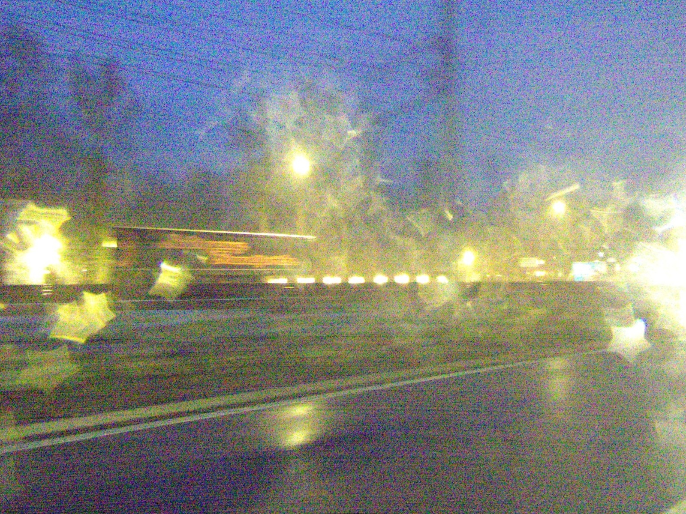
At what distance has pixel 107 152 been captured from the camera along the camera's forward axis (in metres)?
33.5

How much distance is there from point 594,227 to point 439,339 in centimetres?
3559

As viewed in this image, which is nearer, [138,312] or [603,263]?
[138,312]

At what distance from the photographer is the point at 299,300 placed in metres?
10.3

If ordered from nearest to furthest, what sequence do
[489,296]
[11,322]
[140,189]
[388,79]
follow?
[388,79]
[11,322]
[489,296]
[140,189]

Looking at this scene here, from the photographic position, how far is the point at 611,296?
1545 centimetres

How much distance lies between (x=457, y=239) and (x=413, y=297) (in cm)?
207

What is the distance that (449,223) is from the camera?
482 inches

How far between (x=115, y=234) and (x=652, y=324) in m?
26.8

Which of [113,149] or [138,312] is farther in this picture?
[113,149]

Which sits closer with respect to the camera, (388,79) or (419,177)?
(388,79)

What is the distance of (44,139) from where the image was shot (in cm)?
3602

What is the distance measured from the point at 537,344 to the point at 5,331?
8560mm

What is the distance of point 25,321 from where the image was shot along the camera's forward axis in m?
7.21

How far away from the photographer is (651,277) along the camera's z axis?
32.5 meters

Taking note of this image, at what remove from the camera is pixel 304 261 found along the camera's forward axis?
107ft

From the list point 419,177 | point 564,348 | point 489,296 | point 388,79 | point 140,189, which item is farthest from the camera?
point 140,189

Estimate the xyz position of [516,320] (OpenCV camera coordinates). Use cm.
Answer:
(381, 135, 916)

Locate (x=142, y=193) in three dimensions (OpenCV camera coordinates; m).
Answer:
(-19.98, -6.10, 42.93)

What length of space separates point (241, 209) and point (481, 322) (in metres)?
37.6

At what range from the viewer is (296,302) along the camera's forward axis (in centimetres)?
1016

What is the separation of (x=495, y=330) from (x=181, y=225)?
952 inches

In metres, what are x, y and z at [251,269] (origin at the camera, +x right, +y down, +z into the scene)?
(-6.52, 0.84, 30.26)
